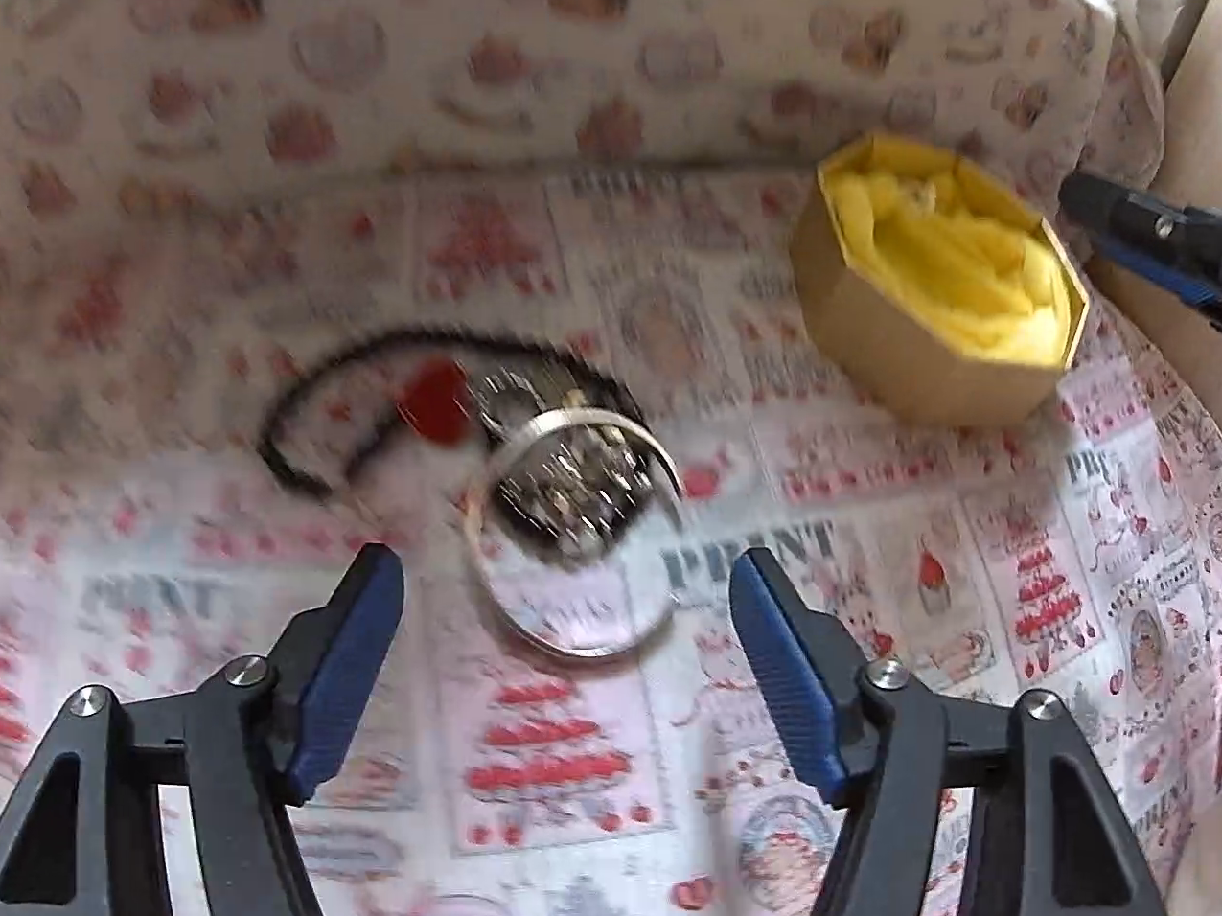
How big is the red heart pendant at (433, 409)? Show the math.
Real size ≈ 2.5 cm
Edges: (433, 360), (433, 443)
Size in pixels = 443 - 360 = 83 px
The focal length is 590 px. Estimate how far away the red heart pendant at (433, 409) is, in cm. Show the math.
Depth = focal length * real size / size in pixels = 590 * 2.5 / 83 = 17.8 cm
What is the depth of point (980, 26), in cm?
18.4
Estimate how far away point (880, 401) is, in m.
0.19
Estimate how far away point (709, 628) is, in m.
0.14
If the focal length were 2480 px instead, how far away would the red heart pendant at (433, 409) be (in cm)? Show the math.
Depth = focal length * real size / size in pixels = 2480 * 2.5 / 83 = 74.7 cm
